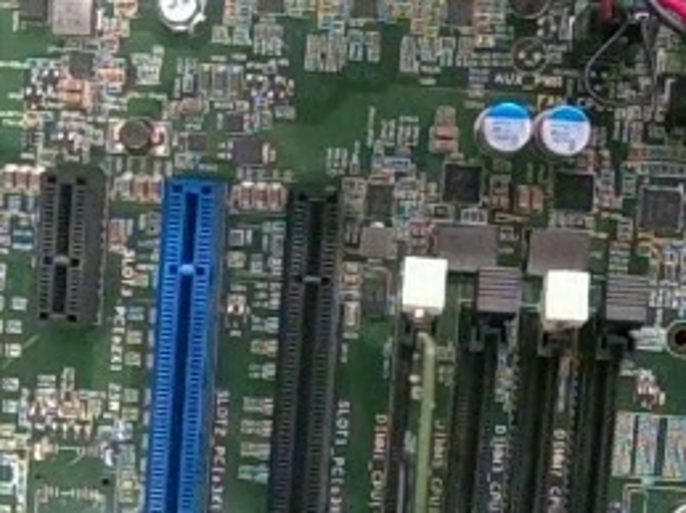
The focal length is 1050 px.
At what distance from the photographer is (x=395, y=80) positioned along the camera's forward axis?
0.177m

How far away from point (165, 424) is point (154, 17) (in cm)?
6.9

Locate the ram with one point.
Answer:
(425, 511)

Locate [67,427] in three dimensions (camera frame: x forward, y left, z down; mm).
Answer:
(181, 48, 30)

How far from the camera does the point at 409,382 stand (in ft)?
0.577

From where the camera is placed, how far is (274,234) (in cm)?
17.9

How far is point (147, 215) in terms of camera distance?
0.588ft

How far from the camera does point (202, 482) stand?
0.176 m

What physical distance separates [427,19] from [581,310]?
0.056 metres

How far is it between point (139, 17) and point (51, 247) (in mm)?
42

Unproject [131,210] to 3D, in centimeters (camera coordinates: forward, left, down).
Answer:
(17.9, 3.6, -0.8)

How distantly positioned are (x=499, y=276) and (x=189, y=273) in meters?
0.051

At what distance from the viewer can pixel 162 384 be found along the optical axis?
6.81 inches

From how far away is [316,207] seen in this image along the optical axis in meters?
0.171

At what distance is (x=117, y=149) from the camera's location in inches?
7.04
